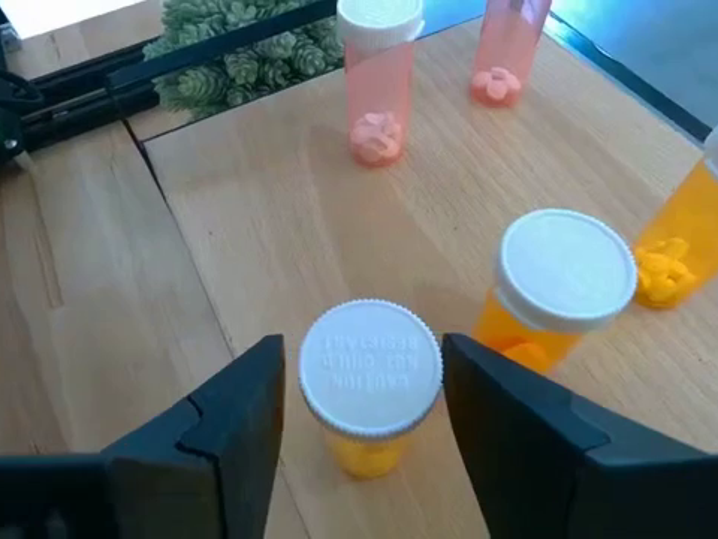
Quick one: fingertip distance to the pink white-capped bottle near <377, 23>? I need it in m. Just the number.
0.099
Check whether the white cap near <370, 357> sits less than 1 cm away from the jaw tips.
No
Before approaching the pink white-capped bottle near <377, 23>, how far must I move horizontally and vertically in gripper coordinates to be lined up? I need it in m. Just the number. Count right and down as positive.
0.005, -0.074
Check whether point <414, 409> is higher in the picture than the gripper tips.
No
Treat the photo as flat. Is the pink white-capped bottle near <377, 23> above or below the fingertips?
Above
